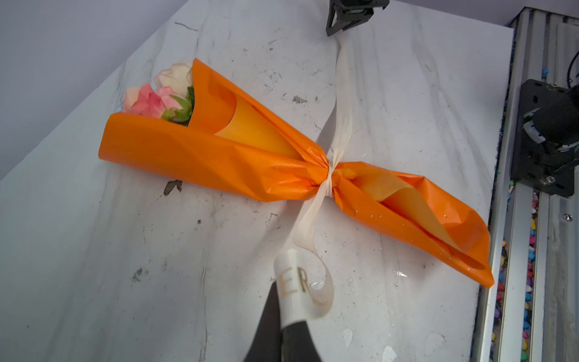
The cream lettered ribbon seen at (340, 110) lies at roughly 362 mm from the camera.
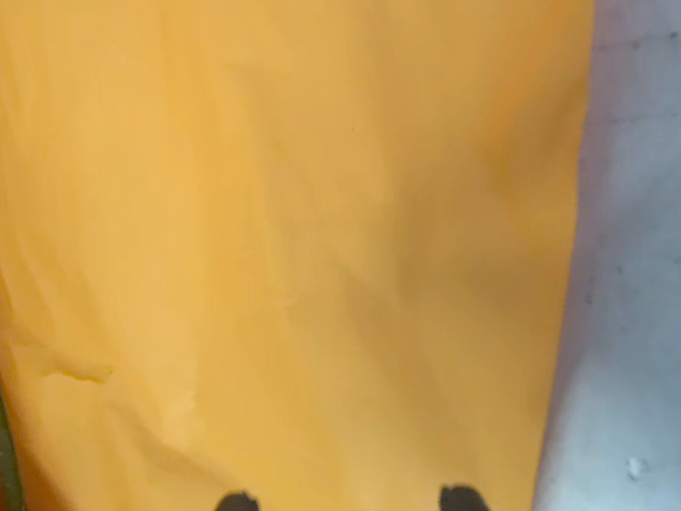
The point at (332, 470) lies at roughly 150 mm from the camera.
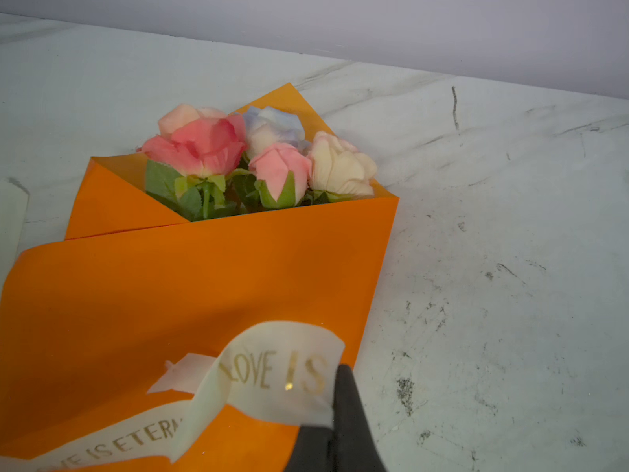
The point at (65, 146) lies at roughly 312 mm from the camera.
